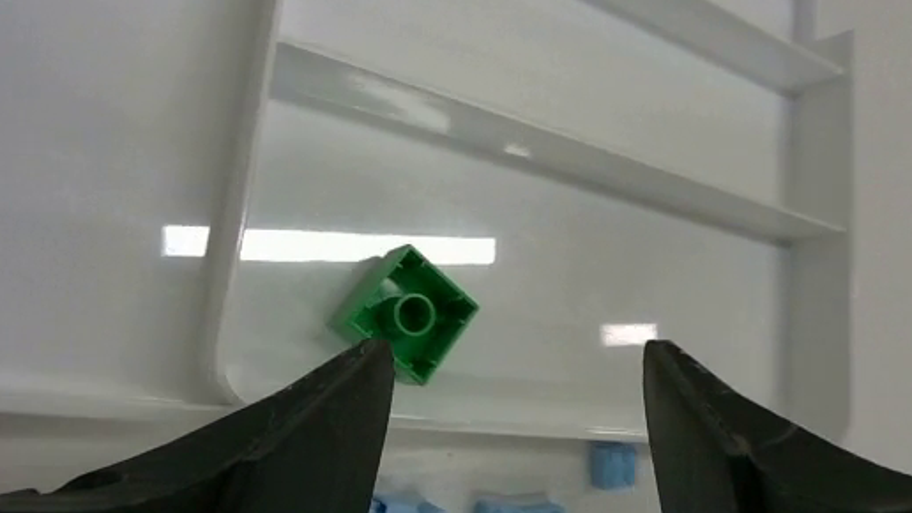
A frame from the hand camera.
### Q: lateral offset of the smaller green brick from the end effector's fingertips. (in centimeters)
Left: 4.0 centimeters.

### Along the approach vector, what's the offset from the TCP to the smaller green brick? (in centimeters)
~4.9 centimeters.

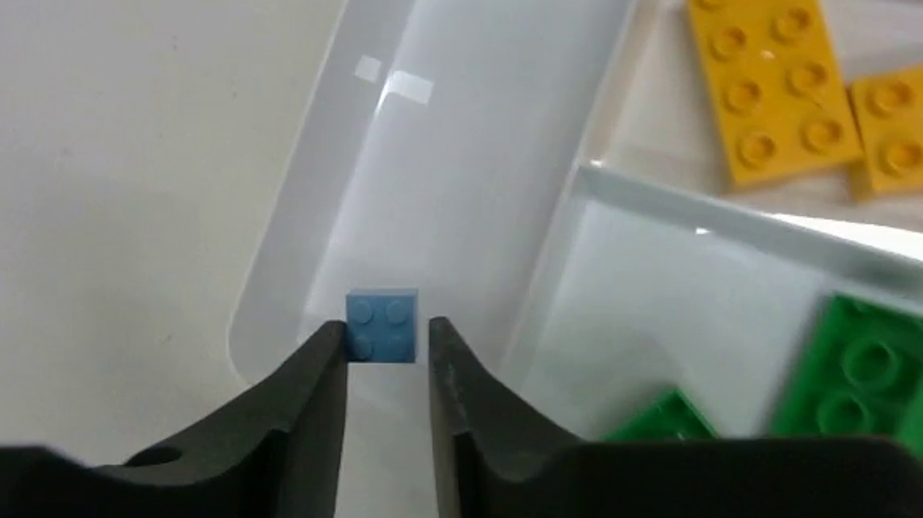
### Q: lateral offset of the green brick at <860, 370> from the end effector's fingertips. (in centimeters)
Right: 12.4 centimeters.

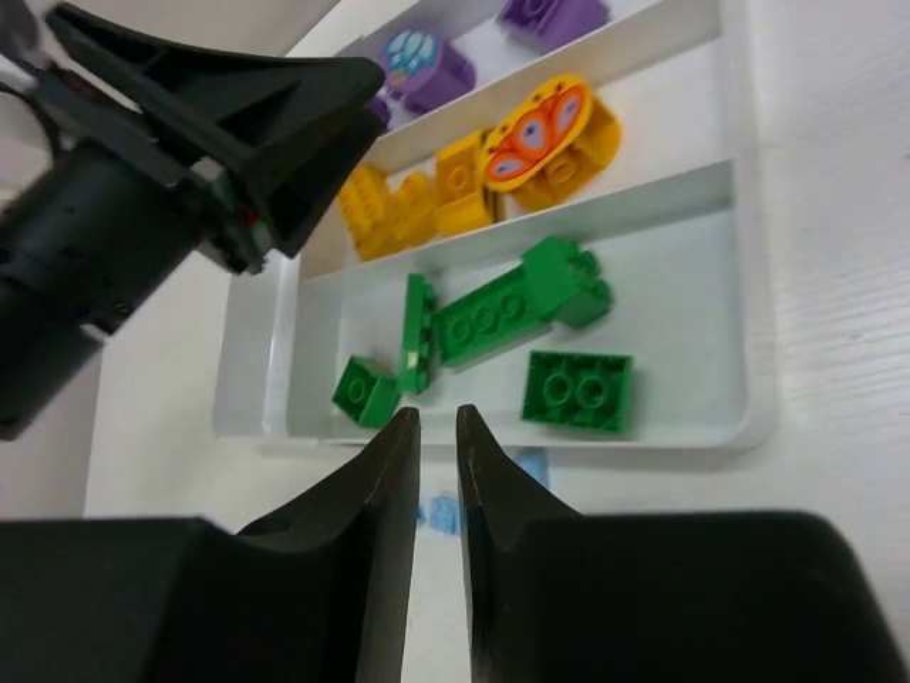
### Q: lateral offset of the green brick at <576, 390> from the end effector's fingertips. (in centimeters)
Right: 5.5 centimeters.

